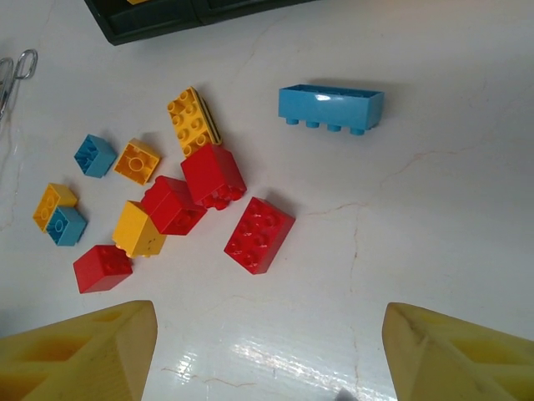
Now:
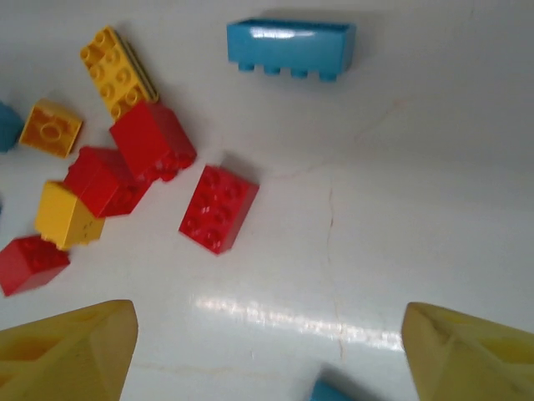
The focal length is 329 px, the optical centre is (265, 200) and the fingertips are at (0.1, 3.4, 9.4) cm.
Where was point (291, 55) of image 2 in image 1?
[328, 114]
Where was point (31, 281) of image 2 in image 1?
[101, 283]
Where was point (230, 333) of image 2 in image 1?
[258, 351]
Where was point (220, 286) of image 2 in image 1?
[254, 305]
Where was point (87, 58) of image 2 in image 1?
[172, 110]
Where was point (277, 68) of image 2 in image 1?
[316, 124]
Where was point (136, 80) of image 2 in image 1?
[206, 127]
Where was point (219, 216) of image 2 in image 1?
[258, 241]
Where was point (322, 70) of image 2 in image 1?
[352, 127]
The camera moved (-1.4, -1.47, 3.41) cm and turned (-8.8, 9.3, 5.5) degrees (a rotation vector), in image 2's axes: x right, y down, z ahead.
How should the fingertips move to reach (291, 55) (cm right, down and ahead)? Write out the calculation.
In image 1: (328, 114)
Lens distortion: small
With the camera's turn undone = (328, 114) rotated by (8.8, -9.3, -5.5) degrees = (264, 56)
Parallax in x = 264 - 291 = -27 px
Pixels from centre = 264 - 265 = -1 px
Depth = (focal length * move right - pixels from centre * move ahead) / parallax = (329 * (-1.4) - (-1) * 3.41) / (-27) = (-460.6 - (-3.41)) / (-27) = -457.19 / (-27) = 16.9 cm
Right of the camera = (x - centre x) * depth / focal length = (291 - 265) * 16.9 / 329 = 1.3 cm
Down from the camera = (y - centre y) * depth / focal length = (55 - 200) * 16.9 / 329 = -7.4 cm
Offset = (right, down, depth) - fingertips = (1.3, -7.4, 16.9) - (0.1, 3.4, 9.4) = (1.2, -10.8, 7.5) cm
Is that point where the fingertips would close? no
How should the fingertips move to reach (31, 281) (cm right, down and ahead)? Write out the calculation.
In image 1: (101, 283)
Lens distortion: small
With the camera's turn undone = (101, 283) rotated by (8.8, -9.3, -5.5) degrees = (42, 255)
Parallax in y = 255 - 281 = -26 px
Pixels from centre = 255 - 200 = 55 px
Depth = (focal length * move down - pixels from centre * move ahead) / parallax = (329 * (-1.47) - 55 * 3.41) / (-26) = (-483.63 - 187.55) / (-26) = -671.18 / (-26) = 25.8 cm
Right of the camera ≈ -18.6 cm
Down from the camera ≈ 6.5 cm
Offset = (right, down, depth) - fingertips = (-18.6, 6.5, 25.8) - (0.1, 3.4, 9.4) = (-18.7, 3.1, 16.4) cm
Is that point where the fingertips would close? no
